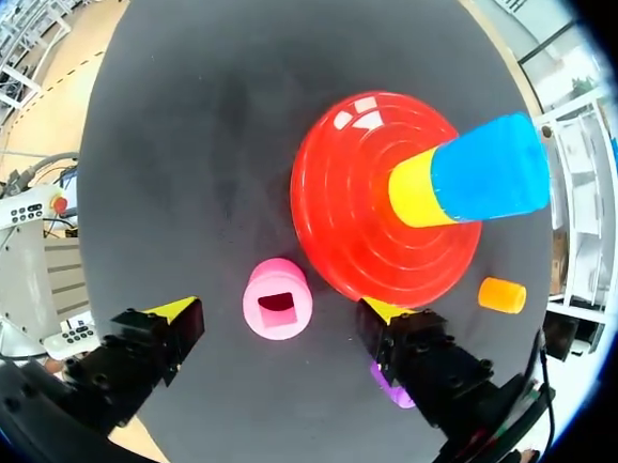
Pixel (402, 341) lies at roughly 6.6 cm from the camera.
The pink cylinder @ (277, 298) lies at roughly 11.0 cm from the camera.
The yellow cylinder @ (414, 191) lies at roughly 12.0 cm from the camera.
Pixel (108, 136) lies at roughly 13.3 cm from the camera.
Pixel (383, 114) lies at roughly 14.4 cm from the camera.
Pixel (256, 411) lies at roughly 15.6 cm from the camera.
